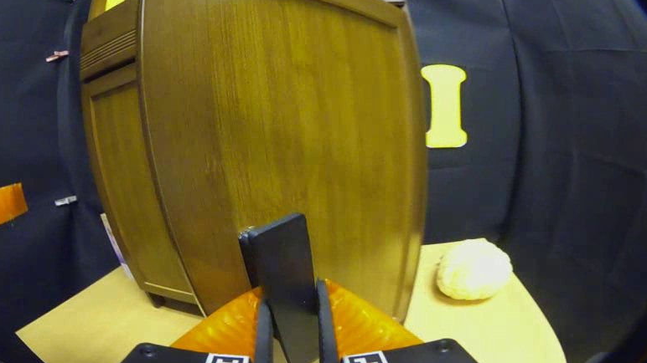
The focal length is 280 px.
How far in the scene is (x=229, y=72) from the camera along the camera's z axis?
11.7 centimetres

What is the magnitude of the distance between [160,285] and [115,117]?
0.413 meters

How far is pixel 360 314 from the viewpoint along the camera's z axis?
0.107 meters

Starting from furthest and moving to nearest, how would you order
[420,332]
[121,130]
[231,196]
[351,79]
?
[420,332] → [121,130] → [351,79] → [231,196]

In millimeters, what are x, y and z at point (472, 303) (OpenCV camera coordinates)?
(340, 311, 478)

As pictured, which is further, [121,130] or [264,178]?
[121,130]

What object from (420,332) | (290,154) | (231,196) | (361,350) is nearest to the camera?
(361,350)

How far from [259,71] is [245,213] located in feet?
0.286

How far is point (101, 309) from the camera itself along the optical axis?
1.516ft

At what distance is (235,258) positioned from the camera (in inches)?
5.02

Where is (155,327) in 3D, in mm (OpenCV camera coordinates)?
(-380, 407, 454)

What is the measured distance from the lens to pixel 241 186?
0.131m

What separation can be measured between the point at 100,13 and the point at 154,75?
0.540 meters

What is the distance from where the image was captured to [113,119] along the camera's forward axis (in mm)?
337

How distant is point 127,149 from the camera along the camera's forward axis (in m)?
0.352

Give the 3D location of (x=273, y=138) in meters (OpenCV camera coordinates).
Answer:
(-0.028, -0.027, 0.145)

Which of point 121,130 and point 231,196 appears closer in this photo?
point 231,196

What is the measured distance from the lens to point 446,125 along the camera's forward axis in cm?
81.8

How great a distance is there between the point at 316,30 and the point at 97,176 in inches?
18.94

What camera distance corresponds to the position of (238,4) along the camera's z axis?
11.0 centimetres

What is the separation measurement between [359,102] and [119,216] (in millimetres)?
493

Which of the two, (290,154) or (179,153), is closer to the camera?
(179,153)

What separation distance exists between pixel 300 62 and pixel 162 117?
0.098 m
